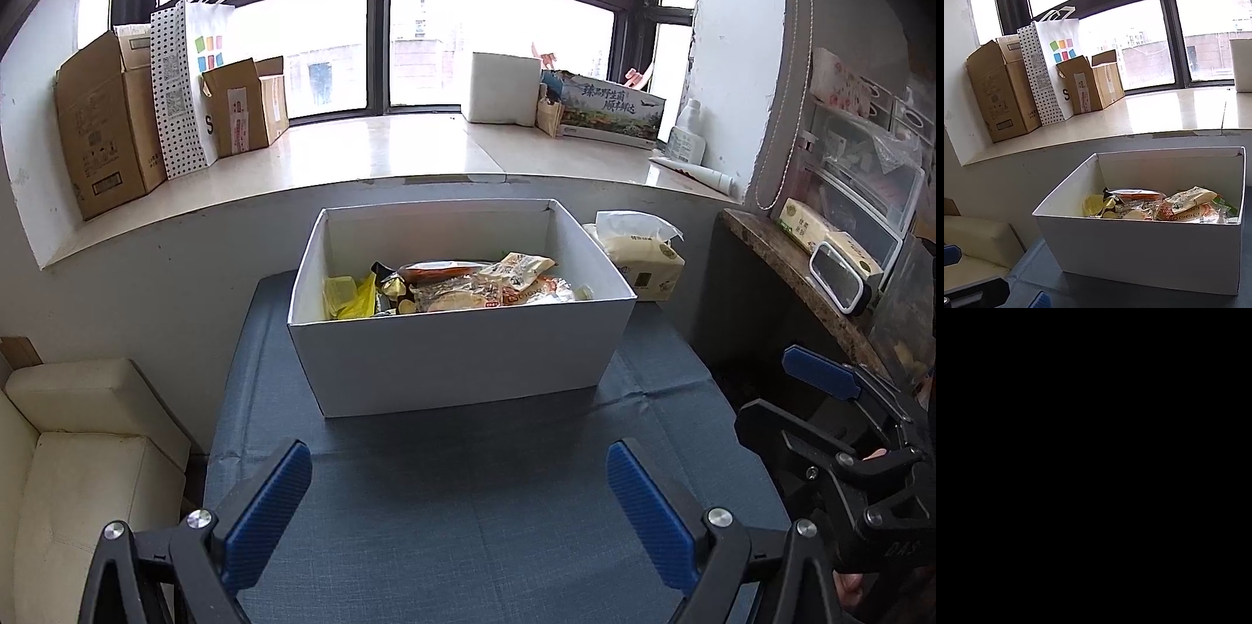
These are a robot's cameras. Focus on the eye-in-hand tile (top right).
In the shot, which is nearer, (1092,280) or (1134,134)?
(1092,280)

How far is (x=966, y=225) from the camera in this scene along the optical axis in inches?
40.12

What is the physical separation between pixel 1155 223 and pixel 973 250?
102.5 centimetres

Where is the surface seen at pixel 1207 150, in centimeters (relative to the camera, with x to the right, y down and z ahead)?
(18.0, -1.0, 40.6)

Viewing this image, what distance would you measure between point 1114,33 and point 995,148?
668mm

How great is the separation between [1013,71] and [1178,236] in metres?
0.84

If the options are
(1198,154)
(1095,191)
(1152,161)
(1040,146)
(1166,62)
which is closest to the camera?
(1198,154)

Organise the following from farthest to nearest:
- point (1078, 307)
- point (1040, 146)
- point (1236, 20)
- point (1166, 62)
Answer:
point (1166, 62) → point (1236, 20) → point (1040, 146) → point (1078, 307)

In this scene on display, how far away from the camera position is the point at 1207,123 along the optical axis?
49.6cm

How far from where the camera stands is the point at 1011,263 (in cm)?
90.8

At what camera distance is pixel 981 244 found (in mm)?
935

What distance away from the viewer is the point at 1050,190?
2.410 feet

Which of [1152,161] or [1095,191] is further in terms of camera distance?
[1095,191]

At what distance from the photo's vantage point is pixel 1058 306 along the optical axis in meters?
0.33

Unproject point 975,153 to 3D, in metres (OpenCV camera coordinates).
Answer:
(-0.509, -0.031, 0.987)

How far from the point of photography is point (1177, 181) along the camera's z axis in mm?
451

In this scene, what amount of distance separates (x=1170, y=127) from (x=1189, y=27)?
2.027 ft

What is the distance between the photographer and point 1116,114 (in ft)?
2.55

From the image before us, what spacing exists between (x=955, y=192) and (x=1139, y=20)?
107.1 cm

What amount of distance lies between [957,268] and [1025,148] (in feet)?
2.35

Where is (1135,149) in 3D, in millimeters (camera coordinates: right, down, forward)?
(81, -11, 552)

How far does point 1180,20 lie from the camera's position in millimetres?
896

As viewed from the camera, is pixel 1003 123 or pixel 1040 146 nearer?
pixel 1040 146
